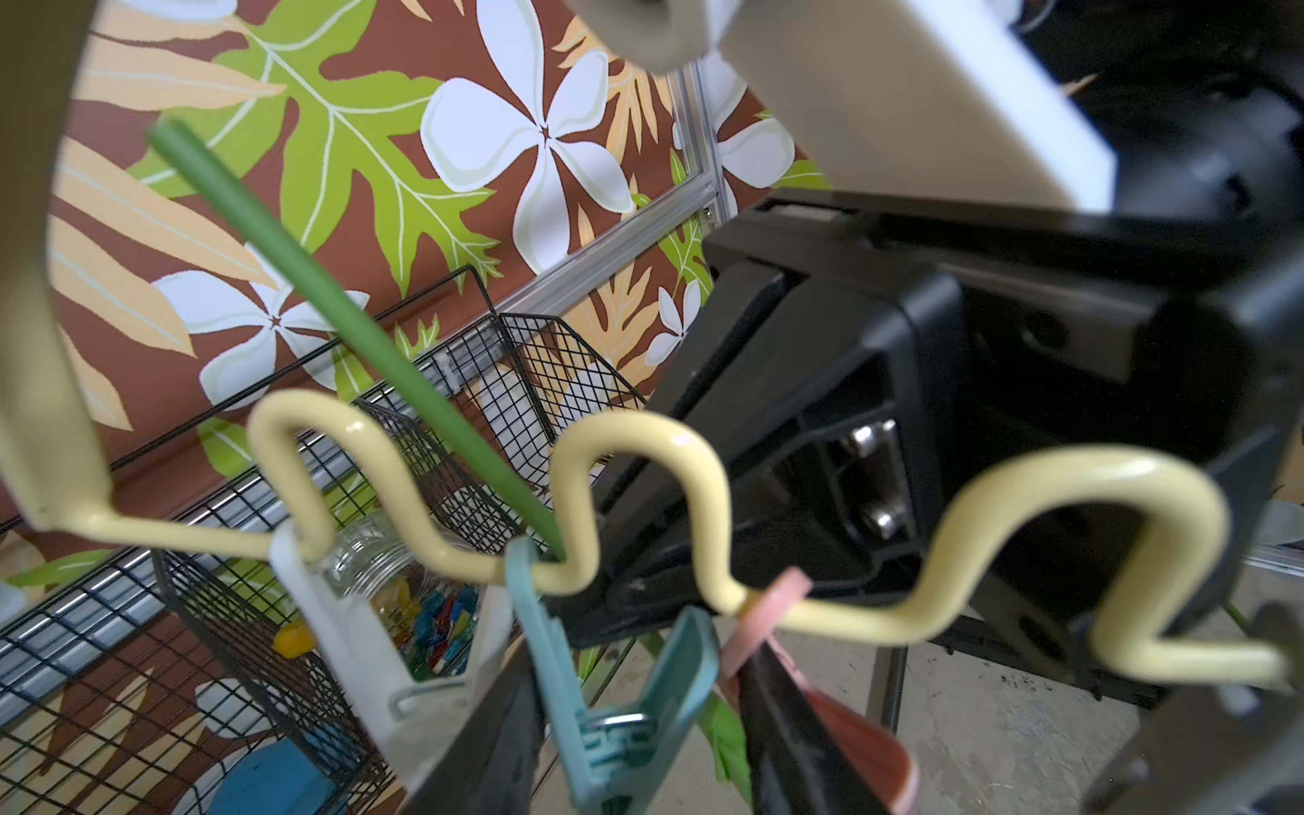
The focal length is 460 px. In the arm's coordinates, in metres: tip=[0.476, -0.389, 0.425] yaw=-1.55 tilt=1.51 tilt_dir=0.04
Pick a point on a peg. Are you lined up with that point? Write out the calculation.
Peg: pixel (551, 656)
Spot straight below the gripper: (647, 659)
Gap right in the image ~ -0.011 m
Gap up in the image ~ -0.010 m
Image right, in the arm's axes = (cos(yaw), sin(yaw)) = (cos(-1.55), sin(-1.55)) = (0.021, -1.000)
Image up, in the arm's axes = (-sin(yaw), cos(yaw)) = (1.000, 0.021)
Move = gap right * image right + gap up * image up = -0.011 * (0.021, -1.000) + (-0.010) * (1.000, 0.021) = (-0.010, 0.011) m
New position = tip + move = (0.476, -0.389) + (-0.010, 0.011) = (0.466, -0.378) m
Length of the move = sqrt((-0.010)**2 + 0.011**2) = 0.015 m
Lined up (within 0.02 m)? 0.015 < 0.02, so yes
